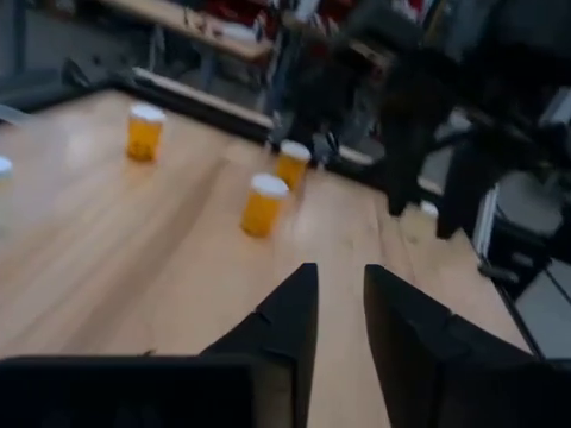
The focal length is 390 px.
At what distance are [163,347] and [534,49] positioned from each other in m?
0.313

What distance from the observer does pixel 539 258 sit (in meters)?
0.836

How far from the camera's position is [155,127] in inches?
20.43

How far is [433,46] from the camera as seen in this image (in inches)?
7.80

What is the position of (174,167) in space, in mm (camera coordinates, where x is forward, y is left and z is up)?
(557, 157, 66)

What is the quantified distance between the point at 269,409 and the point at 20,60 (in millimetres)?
2968

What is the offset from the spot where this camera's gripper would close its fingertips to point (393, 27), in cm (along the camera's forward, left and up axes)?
(8.0, -3.6, 11.3)

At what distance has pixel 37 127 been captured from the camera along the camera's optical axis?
514 mm

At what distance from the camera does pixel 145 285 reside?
0.351 meters

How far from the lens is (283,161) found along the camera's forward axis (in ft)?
1.961

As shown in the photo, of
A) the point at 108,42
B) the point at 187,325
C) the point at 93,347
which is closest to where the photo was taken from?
the point at 93,347

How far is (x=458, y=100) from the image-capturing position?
0.201 m

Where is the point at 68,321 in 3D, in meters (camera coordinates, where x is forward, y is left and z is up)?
(0.297, 0.162, -0.081)

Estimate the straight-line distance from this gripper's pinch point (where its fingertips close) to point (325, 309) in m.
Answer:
0.309

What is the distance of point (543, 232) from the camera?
2.939 ft

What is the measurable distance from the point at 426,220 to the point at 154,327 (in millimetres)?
561

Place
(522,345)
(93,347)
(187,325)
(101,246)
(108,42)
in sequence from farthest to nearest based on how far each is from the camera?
1. (108,42)
2. (522,345)
3. (101,246)
4. (187,325)
5. (93,347)

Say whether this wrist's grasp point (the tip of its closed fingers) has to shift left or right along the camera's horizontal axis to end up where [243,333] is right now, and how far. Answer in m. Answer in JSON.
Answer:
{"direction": "left", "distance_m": 0.025}

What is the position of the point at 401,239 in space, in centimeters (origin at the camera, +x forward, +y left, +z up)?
(61.5, -18.9, -4.2)

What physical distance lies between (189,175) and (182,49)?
2.884 metres

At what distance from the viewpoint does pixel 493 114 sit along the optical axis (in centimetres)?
22.3

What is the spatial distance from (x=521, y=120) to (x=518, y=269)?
761mm

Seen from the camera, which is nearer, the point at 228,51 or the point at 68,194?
the point at 68,194

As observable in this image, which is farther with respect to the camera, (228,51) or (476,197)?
(228,51)

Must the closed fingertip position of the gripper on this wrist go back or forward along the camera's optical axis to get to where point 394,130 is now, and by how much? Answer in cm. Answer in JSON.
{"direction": "forward", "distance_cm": 12.5}

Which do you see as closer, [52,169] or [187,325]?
[187,325]

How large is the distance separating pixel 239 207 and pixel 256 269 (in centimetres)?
12.5
